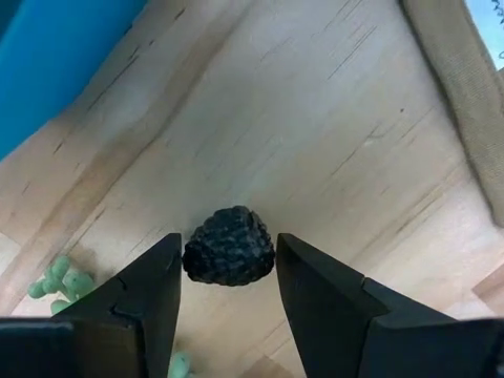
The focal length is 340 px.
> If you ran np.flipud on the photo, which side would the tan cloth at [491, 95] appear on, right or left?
Right
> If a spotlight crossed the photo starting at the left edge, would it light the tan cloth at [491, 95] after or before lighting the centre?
After
